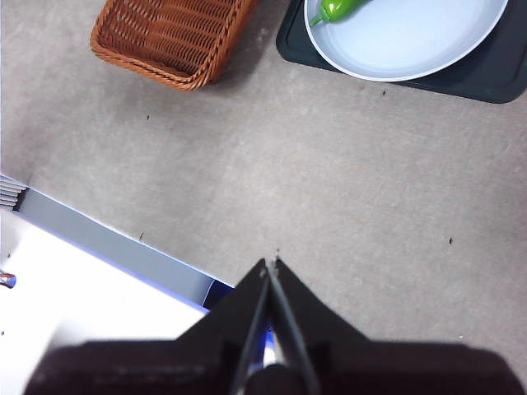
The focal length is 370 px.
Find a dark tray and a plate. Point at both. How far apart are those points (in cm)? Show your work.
Dark tray: at (491, 74), depth ≈ 35.9 cm
Plate: at (392, 40), depth ≈ 39.5 cm
Difference in the image plane ≈ 9.6 cm
Depth difference = 39.5 − 35.9 = 3.6 cm
Distance = √(difference in the image plane² + depth difference²) = √(9.6² + 3.6²) = 10.3 cm
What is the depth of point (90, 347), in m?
0.056
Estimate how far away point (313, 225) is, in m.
0.391
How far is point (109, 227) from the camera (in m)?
0.478
